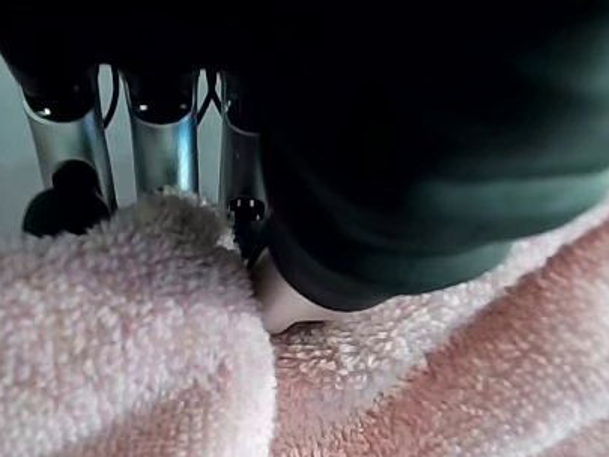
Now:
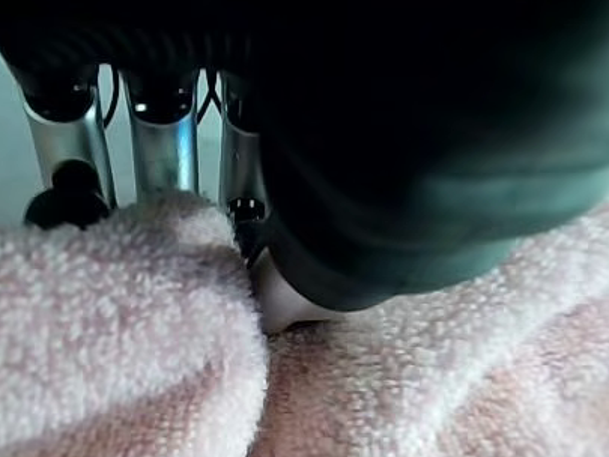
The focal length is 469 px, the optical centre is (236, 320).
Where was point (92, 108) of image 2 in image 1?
on the gripper
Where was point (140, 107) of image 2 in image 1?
on the gripper
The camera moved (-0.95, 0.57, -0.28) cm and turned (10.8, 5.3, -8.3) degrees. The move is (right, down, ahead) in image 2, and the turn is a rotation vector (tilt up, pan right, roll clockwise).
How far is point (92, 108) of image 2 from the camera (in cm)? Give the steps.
Same point in image 1: it moves with the camera, so can't triangulate
Depth by eye ≈ 11.6 cm
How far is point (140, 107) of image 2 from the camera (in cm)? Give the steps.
Same point in image 1: it moves with the camera, so can't triangulate
Depth by eye ≈ 12.7 cm
